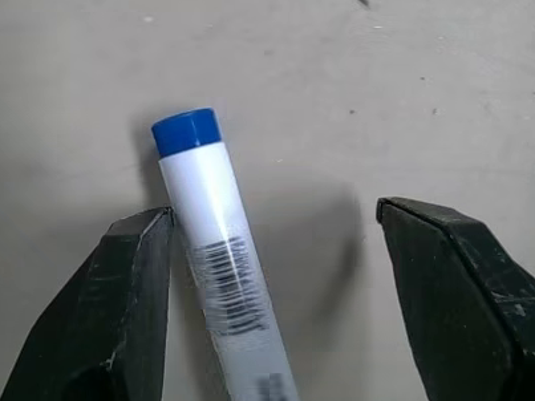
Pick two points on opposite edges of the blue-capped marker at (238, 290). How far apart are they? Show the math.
True span ≈ 1.4 cm
Edge pixels: (200, 302), (266, 282)
Span in pixels = √((266 − 200)² + (302 − 282)²) = 69 px
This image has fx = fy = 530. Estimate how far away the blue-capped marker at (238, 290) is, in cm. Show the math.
Distance = focal length × true span ÷ span in pixels = 530 × 1.4 ÷ 69 = 10.8 cm
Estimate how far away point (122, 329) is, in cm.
6.6
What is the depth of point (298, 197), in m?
0.120
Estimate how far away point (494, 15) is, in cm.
12.4
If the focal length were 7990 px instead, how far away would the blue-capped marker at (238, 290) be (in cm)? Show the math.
Distance = focal length × true span ÷ span in pixels = 7990 × 1.4 ÷ 69 = 162.1 cm
